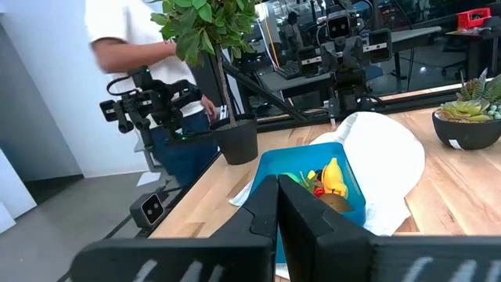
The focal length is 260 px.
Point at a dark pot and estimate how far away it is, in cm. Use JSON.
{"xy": [236, 138], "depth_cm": 58.9}
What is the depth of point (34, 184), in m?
3.809
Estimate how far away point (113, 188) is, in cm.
298.3
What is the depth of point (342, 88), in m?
0.704
